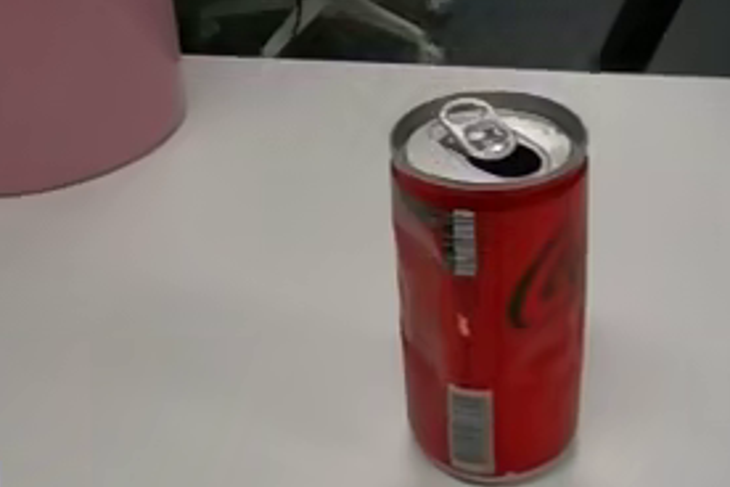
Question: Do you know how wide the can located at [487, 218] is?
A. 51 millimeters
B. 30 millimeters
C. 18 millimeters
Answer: A

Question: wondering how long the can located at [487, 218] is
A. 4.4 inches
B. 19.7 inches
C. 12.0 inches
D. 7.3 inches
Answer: A

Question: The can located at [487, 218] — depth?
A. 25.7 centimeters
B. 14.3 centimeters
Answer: A

